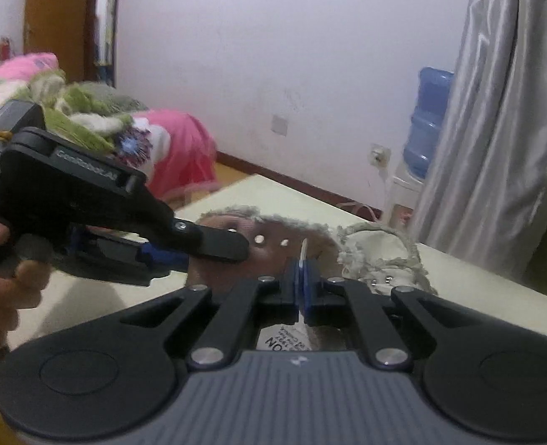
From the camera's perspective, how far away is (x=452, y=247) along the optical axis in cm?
83.7

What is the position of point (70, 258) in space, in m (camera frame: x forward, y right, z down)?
(0.168, -0.129, 0.025)

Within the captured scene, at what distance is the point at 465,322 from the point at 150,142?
2.683 ft

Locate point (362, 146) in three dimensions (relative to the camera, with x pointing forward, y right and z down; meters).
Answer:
(1.313, 0.392, -0.333)

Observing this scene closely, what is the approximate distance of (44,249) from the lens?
0.148m

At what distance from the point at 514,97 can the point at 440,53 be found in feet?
1.971

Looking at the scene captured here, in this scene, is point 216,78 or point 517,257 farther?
point 216,78

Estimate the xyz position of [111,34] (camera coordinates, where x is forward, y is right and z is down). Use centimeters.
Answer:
(214.9, -150.2, -162.0)

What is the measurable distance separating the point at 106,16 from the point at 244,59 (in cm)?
206.9

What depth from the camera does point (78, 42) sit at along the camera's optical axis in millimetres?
2446

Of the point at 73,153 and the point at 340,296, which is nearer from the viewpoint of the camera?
the point at 340,296

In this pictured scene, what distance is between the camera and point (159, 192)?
2.676 feet

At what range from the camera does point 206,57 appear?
161.0cm

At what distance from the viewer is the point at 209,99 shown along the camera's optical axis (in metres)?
1.739

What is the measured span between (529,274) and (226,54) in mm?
1794

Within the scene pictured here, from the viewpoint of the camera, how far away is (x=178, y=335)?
0.232ft

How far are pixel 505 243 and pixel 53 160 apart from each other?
78.2 cm

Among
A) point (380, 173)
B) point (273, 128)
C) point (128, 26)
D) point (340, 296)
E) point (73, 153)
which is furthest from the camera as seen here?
point (128, 26)

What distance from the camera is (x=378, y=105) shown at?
3.892 feet

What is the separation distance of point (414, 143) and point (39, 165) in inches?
43.25

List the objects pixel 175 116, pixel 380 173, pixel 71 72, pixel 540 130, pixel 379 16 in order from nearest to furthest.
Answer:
pixel 540 130 → pixel 175 116 → pixel 379 16 → pixel 380 173 → pixel 71 72

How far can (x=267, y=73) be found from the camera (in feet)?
4.720

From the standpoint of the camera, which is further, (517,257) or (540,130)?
(517,257)
